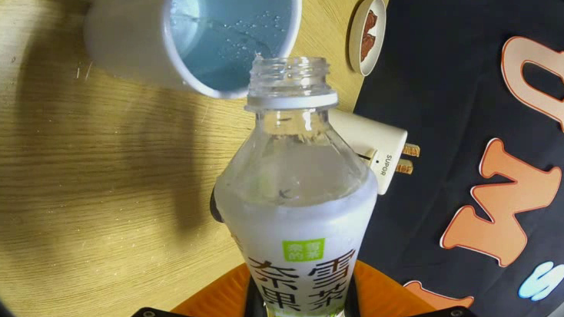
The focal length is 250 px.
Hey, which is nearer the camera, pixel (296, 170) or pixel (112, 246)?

pixel (296, 170)

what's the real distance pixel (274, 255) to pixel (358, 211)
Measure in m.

0.033m

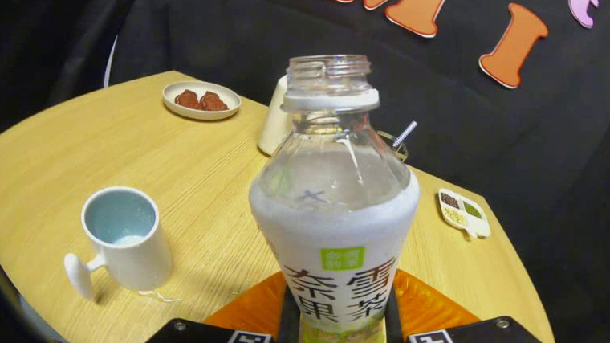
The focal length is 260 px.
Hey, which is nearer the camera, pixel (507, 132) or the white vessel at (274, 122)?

the white vessel at (274, 122)

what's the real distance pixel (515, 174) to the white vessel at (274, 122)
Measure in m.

0.757m

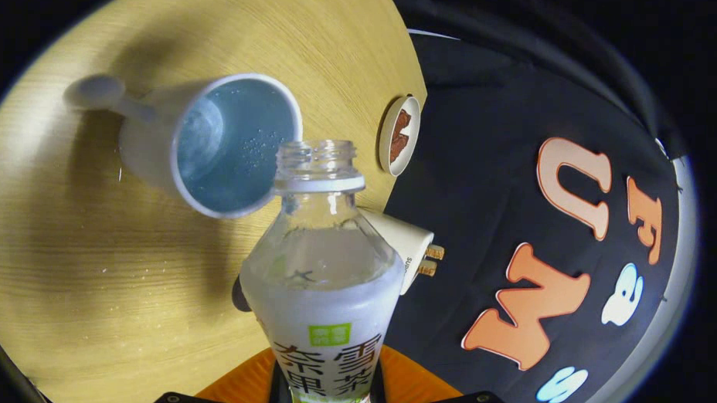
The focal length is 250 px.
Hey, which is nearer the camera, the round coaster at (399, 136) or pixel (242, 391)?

pixel (242, 391)

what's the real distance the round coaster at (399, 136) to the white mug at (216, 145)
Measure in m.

0.435m

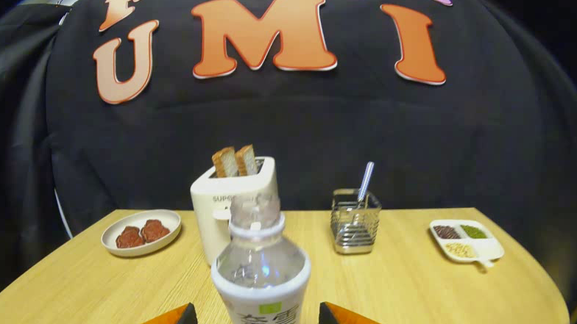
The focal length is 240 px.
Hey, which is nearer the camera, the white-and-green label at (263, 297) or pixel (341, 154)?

the white-and-green label at (263, 297)

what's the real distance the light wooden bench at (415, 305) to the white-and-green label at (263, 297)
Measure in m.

0.281m

